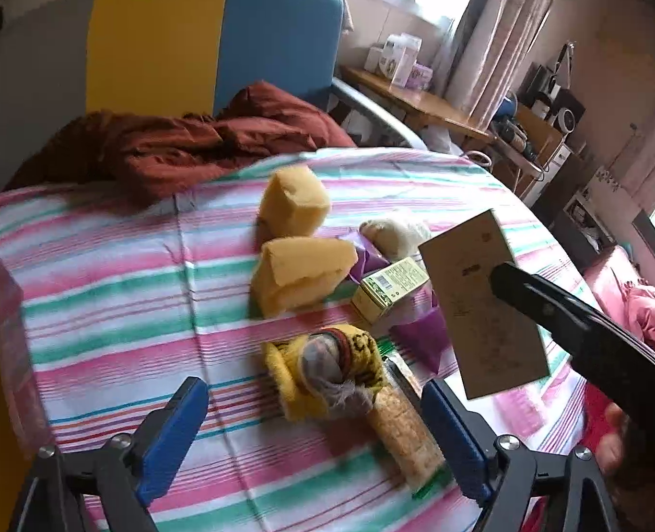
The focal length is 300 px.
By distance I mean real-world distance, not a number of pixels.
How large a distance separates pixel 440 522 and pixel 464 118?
1395mm

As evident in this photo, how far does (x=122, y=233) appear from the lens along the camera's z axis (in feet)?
0.757

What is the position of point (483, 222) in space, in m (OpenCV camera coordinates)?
(0.085, -0.025, 0.144)

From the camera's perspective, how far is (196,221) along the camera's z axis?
266 millimetres

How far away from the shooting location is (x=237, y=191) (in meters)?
0.313

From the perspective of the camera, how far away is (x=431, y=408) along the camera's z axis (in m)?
0.100

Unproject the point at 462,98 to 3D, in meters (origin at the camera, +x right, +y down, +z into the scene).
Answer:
(0.697, -0.881, 1.224)

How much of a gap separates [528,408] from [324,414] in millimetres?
177

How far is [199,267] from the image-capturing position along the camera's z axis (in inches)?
9.14

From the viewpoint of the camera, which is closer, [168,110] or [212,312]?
[212,312]

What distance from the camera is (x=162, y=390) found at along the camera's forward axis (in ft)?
0.516

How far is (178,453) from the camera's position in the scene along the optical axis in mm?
75

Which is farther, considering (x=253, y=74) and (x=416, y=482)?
(x=253, y=74)

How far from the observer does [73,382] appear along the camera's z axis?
136 millimetres

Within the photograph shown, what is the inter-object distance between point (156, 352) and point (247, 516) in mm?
125

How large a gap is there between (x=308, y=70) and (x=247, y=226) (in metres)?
0.759

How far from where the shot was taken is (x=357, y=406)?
0.521 feet

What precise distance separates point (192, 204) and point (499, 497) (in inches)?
12.61

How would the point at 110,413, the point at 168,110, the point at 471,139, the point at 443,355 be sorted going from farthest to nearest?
the point at 471,139, the point at 168,110, the point at 443,355, the point at 110,413

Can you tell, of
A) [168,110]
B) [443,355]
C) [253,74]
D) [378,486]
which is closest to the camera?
[378,486]

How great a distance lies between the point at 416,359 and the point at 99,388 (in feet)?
0.817

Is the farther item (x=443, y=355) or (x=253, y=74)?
(x=253, y=74)

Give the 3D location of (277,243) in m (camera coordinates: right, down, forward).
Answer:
(-0.033, -0.015, 0.194)
